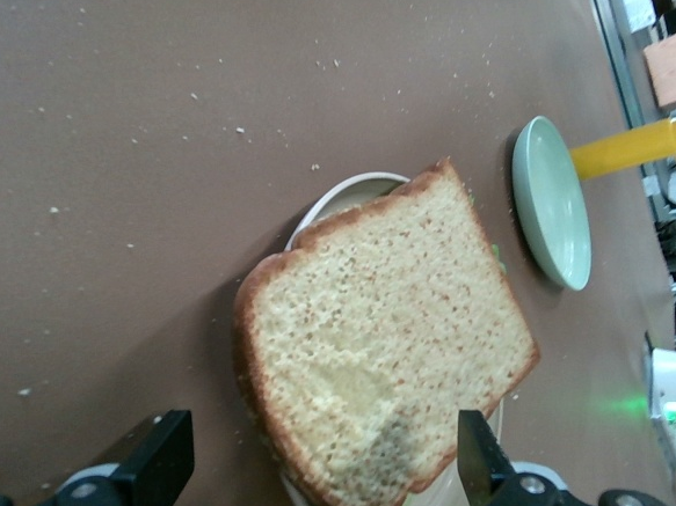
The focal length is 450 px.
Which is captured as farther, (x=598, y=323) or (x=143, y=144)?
(x=598, y=323)

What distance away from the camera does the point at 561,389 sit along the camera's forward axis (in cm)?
46.1

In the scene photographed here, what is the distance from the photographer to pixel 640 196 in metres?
1.24

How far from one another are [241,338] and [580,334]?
1.724 feet

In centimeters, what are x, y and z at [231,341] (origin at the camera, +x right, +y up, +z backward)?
(-4.4, -3.6, -18.7)

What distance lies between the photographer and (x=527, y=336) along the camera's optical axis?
0.23m

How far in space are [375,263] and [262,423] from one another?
0.240 feet

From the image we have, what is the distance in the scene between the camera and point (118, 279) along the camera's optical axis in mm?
158

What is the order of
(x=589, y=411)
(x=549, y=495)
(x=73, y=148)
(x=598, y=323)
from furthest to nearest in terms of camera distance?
1. (x=598, y=323)
2. (x=589, y=411)
3. (x=73, y=148)
4. (x=549, y=495)

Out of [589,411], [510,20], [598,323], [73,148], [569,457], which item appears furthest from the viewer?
[598,323]

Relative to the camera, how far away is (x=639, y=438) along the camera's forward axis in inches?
27.08

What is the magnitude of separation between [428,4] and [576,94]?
22.02 inches

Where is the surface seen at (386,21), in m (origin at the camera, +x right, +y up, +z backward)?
(0.036, 0.173, -0.330)

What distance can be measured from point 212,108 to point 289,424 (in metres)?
0.14

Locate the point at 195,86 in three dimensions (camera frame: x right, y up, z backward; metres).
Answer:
(-0.062, 0.072, -0.196)

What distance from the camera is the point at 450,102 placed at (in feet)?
1.26

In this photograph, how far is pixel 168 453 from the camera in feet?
0.44

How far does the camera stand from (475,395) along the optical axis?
198 mm

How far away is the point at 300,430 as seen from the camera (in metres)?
0.15

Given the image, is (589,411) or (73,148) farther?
(589,411)

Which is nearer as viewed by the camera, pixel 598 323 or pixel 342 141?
pixel 342 141

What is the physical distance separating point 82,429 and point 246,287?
0.215 feet

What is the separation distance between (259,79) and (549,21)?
73.6cm
